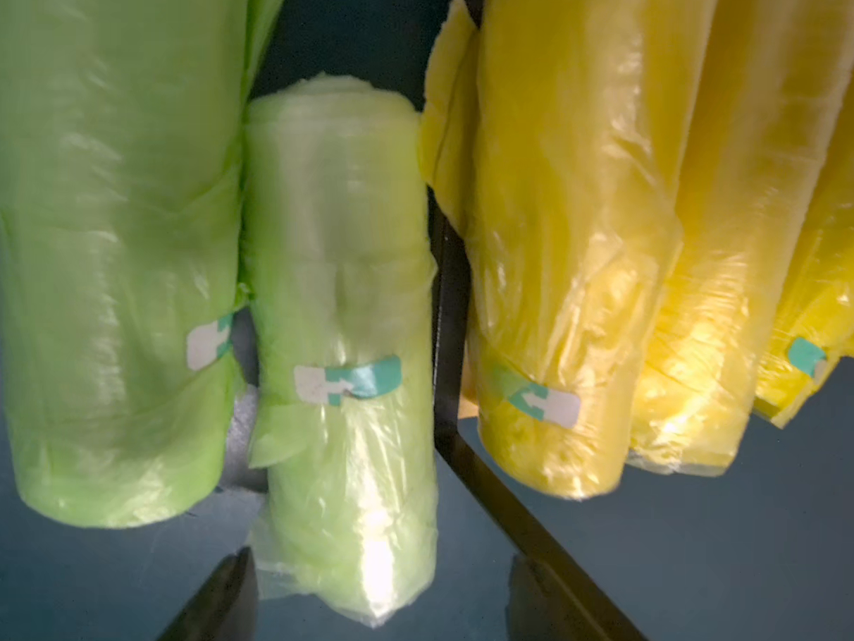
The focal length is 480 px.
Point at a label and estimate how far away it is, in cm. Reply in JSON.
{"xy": [366, 381], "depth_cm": 11.9}
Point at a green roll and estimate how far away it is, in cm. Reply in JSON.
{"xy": [337, 257], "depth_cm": 11.1}
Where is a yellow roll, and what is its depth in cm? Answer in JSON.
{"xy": [788, 28], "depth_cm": 12.6}
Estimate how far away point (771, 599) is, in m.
0.356
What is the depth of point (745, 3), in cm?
12.9
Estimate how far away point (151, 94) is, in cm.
8.7
